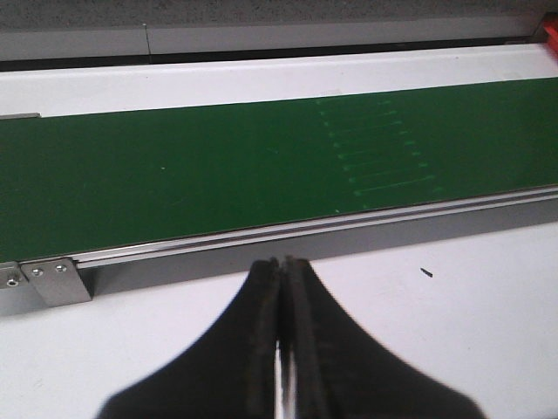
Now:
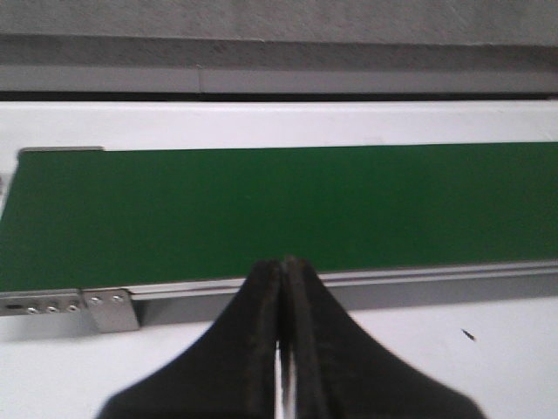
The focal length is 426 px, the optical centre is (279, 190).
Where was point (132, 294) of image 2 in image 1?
[78, 262]
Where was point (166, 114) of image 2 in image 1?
[112, 79]
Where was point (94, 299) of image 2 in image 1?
[35, 271]
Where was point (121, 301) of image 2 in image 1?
[66, 271]
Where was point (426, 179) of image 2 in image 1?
[383, 127]
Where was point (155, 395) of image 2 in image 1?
on the gripper
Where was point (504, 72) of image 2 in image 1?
[460, 17]
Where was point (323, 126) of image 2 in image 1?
[280, 82]
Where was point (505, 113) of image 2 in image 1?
[463, 60]
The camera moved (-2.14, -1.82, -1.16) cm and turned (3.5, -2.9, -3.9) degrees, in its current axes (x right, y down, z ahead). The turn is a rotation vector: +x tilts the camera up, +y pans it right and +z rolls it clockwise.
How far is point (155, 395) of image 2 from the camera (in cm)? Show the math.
Same point in image 1: it moves with the camera, so can't triangulate
Estimated depth ≈ 6.0 cm
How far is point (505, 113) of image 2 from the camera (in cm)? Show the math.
Same point in image 1: (463, 60)
Lens distortion: small
Corrected for the turn = (463, 60) rotated by (-3.5, 2.9, 3.9) degrees = (494, 99)
Disparity in y = 99 − 113 = -14 px
Pixels from centre = 99 − 190 = -91 px
Depth = (focal length × move down − pixels from centre × move ahead) / disparity = (426 × (-1.82) − (-91) × (-1.16)) / (-14) = (-775.32 − 105.56) / (-14) = -880.88 / (-14) = 62.9 cm
